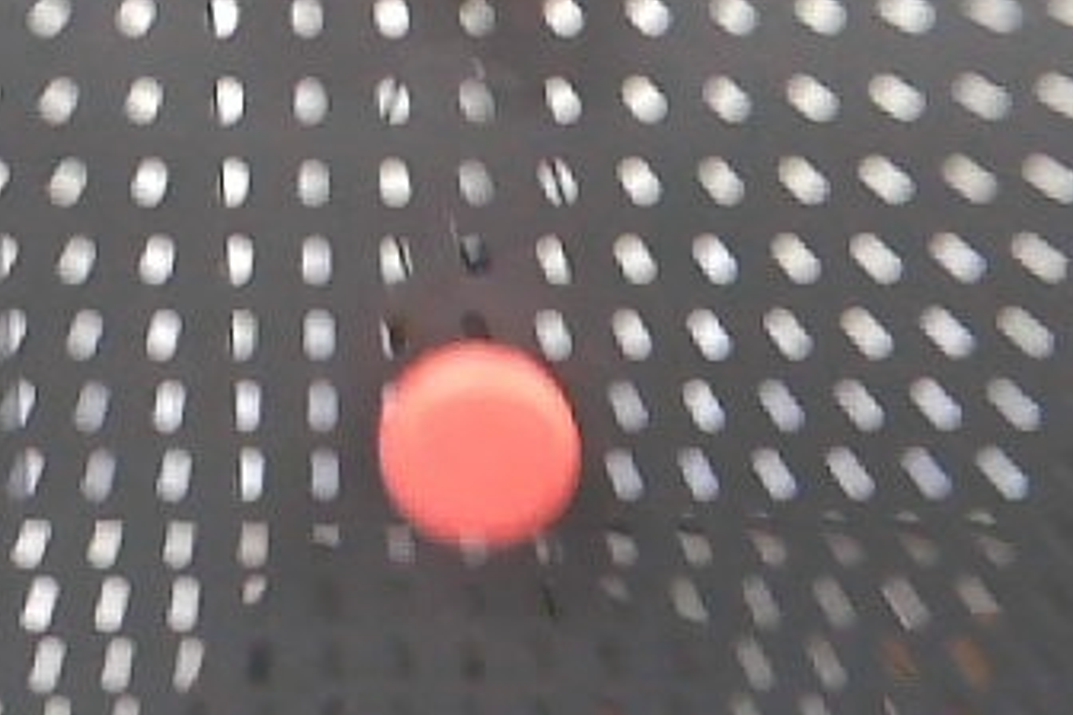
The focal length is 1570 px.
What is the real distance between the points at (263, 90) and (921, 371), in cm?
14.4
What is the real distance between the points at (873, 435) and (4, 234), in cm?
18.1
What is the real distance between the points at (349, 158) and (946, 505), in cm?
14.7
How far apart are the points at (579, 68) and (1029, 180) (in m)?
0.091
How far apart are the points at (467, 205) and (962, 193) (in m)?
0.096
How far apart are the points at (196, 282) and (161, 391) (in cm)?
2.5
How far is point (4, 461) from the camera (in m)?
0.330
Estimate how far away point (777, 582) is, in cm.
34.2
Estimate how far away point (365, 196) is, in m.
0.306
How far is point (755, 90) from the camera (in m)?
0.297
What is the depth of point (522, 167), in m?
0.303
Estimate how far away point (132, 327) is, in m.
0.318
